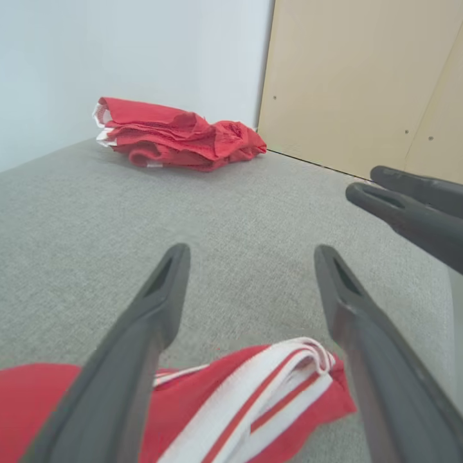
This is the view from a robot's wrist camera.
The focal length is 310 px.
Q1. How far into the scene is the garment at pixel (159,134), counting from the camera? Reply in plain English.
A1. It's about 33.3cm away.

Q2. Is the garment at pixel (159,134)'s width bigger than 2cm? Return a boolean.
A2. True

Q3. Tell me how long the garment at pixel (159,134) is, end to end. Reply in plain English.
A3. Approximately 20.2cm.

